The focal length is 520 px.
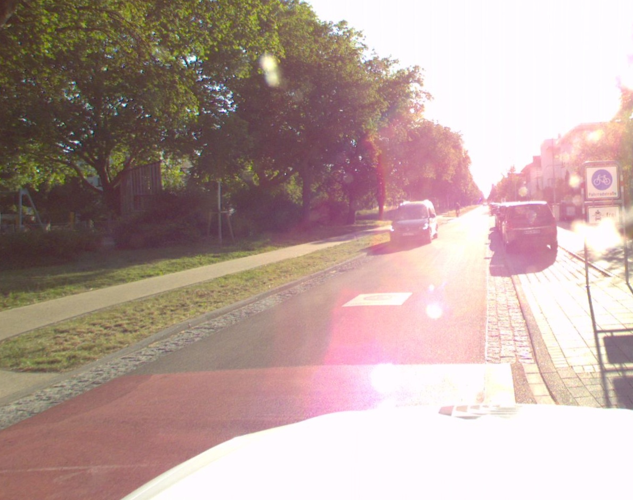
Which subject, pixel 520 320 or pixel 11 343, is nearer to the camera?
pixel 520 320

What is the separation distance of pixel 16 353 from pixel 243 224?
1918cm

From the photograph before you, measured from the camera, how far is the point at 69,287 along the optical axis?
492 inches

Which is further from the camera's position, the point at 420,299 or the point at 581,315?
the point at 420,299

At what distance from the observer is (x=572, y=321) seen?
6.11m

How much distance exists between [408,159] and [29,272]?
33906 millimetres

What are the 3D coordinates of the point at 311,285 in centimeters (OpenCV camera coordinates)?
(0, 76, 1177)

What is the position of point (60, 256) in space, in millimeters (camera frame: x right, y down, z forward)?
(-6803, 88, 17557)

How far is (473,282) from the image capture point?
10.3 metres

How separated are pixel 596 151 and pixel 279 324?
1867cm

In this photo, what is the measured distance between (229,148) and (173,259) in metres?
5.69

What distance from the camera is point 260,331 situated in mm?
7557

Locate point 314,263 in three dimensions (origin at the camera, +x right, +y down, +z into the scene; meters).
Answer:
(0.07, 0.38, 16.01)

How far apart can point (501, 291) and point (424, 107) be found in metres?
35.9

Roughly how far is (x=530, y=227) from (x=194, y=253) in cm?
1084

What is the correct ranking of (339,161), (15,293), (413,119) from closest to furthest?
(15,293), (339,161), (413,119)

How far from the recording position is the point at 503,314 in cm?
721

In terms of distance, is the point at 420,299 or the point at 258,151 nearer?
the point at 420,299

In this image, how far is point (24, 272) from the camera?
14.7m

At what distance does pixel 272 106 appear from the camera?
97.4ft

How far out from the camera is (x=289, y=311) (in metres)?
8.94

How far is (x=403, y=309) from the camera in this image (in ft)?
26.2

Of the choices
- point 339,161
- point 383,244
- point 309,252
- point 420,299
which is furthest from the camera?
point 339,161
